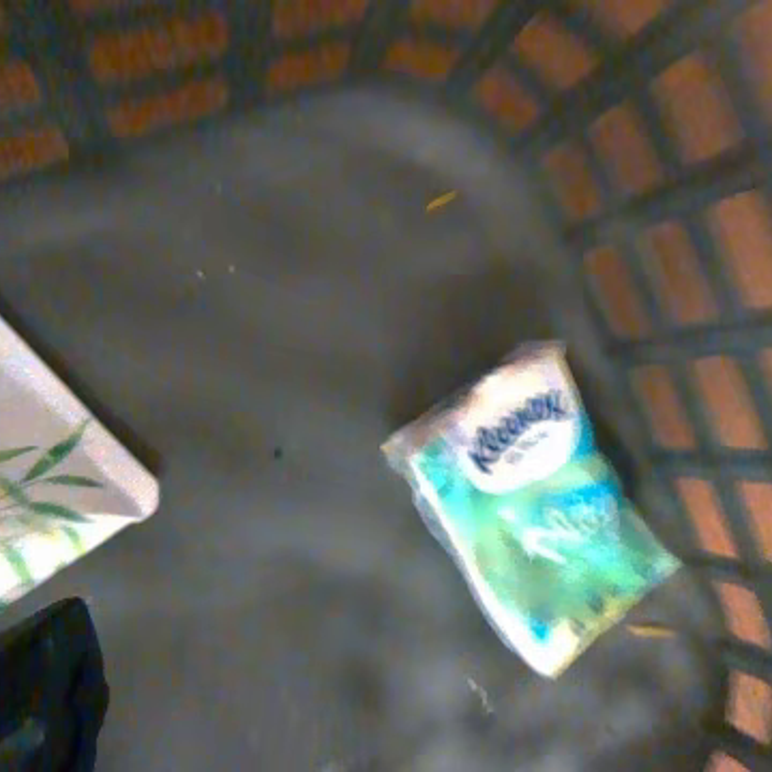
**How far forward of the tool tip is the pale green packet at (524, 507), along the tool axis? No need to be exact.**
74 mm

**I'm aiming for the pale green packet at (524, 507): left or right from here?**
right

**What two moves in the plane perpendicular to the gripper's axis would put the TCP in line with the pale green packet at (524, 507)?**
20 mm to the right, 32 mm down

